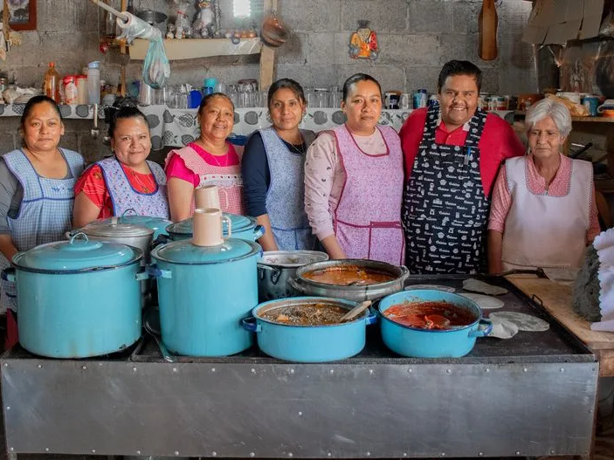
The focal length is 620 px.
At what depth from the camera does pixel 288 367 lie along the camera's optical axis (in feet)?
5.74

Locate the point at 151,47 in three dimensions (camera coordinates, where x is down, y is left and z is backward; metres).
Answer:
(-1.27, 1.08, -4.30)

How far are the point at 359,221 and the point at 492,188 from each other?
0.65 meters

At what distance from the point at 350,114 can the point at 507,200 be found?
0.82 metres

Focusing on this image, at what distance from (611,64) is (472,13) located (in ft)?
5.31

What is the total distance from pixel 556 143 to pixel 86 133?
404 cm

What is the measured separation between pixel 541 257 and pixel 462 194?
1.47 ft

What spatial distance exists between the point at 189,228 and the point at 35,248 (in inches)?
18.2

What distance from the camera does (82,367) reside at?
1.77 m

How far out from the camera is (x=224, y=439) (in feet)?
5.91

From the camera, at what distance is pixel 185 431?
180 cm

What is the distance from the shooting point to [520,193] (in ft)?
9.02

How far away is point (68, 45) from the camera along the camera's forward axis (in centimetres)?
531

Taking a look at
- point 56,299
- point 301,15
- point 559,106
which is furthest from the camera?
point 301,15

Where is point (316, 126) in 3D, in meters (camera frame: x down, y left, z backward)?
(-0.78, -0.07, -4.61)

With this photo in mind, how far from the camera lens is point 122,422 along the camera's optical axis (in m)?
1.79

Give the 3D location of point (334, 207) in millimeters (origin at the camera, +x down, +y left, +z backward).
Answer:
(-104, -124, -2823)

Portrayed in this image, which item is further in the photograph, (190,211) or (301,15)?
(301,15)

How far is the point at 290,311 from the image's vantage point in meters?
1.82

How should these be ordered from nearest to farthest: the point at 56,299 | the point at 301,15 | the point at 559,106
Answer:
the point at 56,299 < the point at 559,106 < the point at 301,15

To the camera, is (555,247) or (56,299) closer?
(56,299)

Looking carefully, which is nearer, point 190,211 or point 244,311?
point 244,311

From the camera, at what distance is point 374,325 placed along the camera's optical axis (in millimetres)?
1958
